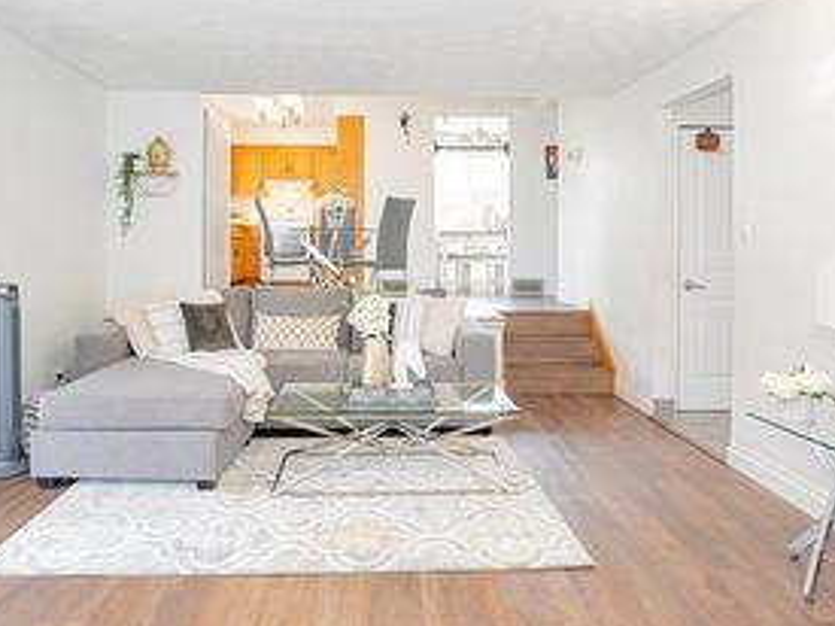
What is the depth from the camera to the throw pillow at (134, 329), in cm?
461.7
